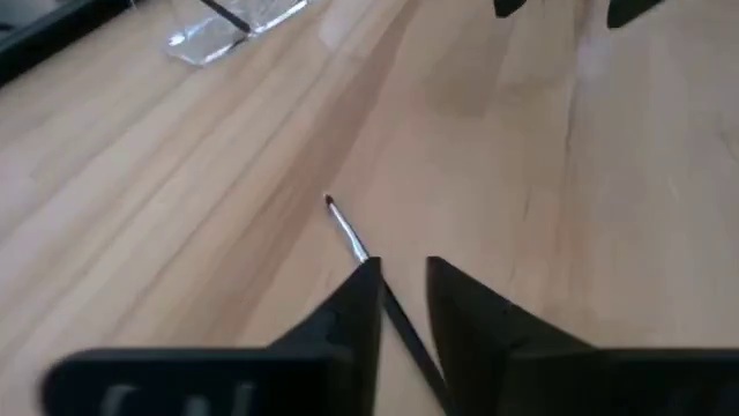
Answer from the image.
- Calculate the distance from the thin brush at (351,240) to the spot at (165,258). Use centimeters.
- Approximately 8.9 cm.
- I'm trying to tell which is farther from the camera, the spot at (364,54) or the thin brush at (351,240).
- I think the spot at (364,54).
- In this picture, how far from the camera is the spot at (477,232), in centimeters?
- Looks like 17.5 cm.
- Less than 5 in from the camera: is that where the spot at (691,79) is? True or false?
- false
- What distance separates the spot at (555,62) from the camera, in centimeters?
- I'd say 25.3 cm.
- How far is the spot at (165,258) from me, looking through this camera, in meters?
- I'd say 0.177 m.
